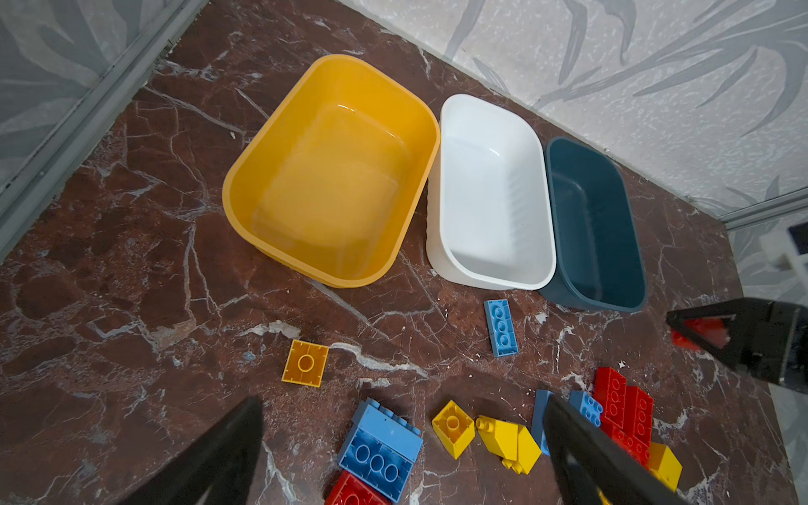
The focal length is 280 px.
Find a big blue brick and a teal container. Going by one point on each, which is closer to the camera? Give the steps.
Big blue brick: at (377, 421), depth ≈ 26.0 cm
Teal container: at (599, 277), depth ≈ 45.8 cm
Depths: 26.0 < 45.8
Answer: big blue brick
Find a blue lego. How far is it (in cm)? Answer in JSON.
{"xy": [498, 311], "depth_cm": 37.1}
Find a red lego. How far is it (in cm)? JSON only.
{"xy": [610, 383], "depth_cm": 38.8}
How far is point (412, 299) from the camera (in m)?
0.34
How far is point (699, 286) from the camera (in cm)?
56.8
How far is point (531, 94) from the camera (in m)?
0.56
